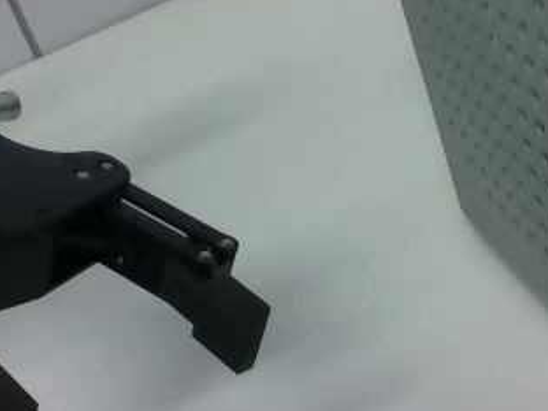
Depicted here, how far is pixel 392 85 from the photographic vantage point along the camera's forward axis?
1.756ft

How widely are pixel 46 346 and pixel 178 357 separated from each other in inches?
2.67

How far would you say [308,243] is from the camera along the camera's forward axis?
1.455 ft

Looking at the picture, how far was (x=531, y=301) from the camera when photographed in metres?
0.371

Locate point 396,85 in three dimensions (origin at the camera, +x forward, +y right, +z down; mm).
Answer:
(534, 61, -60)

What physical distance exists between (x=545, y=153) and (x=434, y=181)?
14.3 centimetres

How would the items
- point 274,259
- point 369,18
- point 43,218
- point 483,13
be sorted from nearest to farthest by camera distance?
point 43,218
point 483,13
point 274,259
point 369,18

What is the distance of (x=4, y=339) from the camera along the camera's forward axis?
1.495 ft

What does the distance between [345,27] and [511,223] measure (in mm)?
277

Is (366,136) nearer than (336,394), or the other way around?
(336,394)

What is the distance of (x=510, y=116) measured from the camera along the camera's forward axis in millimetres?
318

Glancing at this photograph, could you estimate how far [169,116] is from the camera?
0.587 m

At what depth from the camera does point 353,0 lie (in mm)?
642

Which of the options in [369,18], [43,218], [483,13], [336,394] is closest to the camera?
[43,218]

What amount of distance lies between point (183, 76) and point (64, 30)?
5.72 inches

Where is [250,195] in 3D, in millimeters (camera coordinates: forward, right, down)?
(489, -11, -4)

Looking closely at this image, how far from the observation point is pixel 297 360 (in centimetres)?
38.4

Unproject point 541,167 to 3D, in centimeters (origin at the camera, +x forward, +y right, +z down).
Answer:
(31.4, 7.8, -1.1)

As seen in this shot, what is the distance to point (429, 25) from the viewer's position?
13.70 inches

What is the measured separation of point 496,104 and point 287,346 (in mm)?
124

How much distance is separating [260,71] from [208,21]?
10.6 centimetres

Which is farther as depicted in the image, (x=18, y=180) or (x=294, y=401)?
(x=294, y=401)

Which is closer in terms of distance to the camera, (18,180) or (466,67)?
(18,180)
